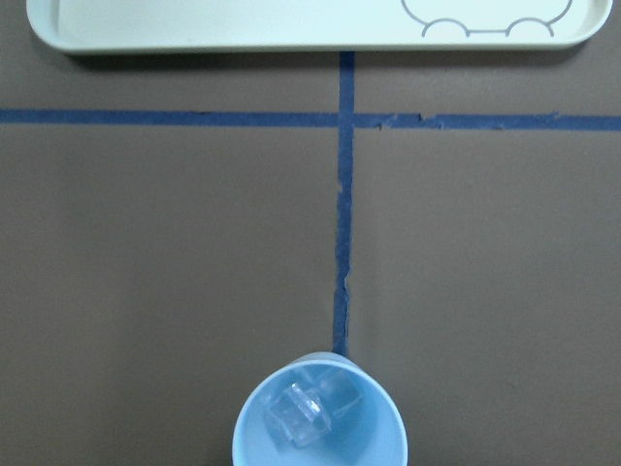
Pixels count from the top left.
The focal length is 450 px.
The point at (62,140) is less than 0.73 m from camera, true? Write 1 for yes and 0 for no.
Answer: 1
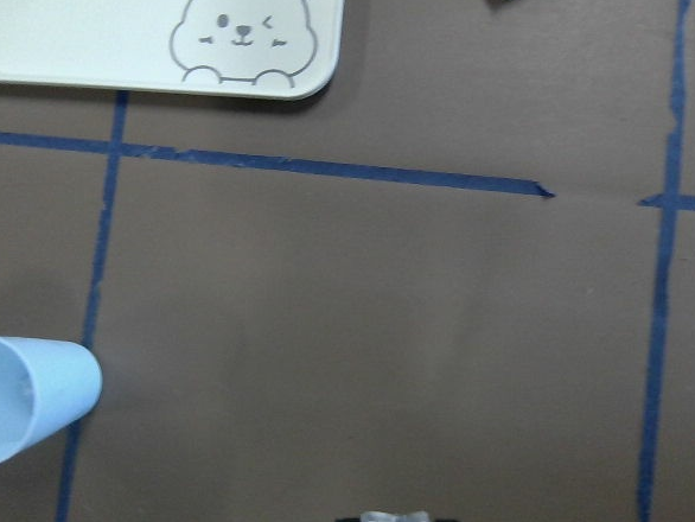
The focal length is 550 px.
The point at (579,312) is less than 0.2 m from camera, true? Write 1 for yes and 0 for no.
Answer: 0
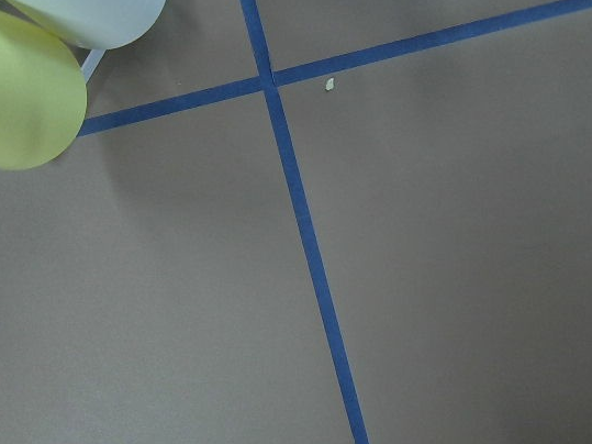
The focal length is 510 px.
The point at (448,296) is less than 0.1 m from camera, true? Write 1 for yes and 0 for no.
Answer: 0
